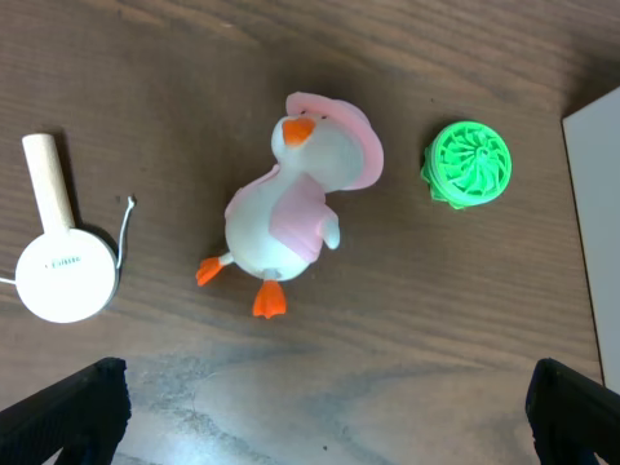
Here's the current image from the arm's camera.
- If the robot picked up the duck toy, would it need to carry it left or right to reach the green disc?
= right
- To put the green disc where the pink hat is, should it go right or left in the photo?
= left
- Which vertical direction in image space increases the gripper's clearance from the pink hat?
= down
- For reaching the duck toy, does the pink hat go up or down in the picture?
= down
